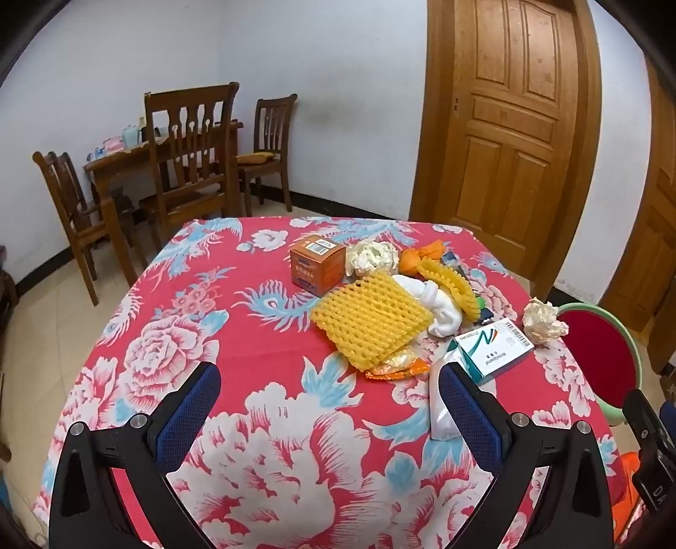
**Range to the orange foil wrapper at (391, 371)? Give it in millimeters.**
200

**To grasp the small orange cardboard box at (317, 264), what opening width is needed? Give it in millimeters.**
60

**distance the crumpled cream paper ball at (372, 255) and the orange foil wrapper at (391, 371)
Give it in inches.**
5.4

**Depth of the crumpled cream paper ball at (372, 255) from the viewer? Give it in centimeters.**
28.9

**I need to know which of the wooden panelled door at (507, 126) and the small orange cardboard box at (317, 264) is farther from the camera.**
wooden panelled door

